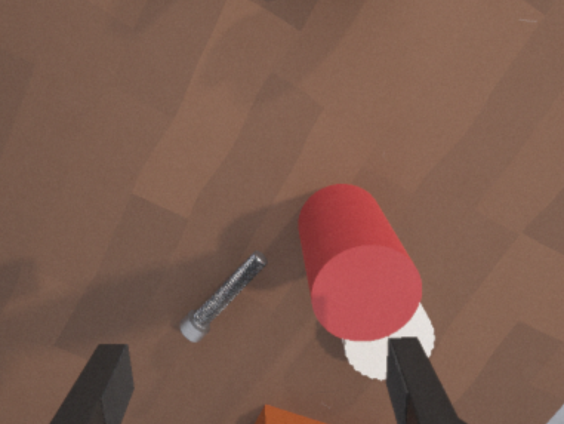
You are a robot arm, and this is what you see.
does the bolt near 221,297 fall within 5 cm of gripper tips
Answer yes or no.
No.

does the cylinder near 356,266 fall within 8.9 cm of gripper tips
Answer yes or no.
Yes.

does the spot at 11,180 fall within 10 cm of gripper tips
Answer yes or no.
No.

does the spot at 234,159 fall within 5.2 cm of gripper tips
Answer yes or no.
No.

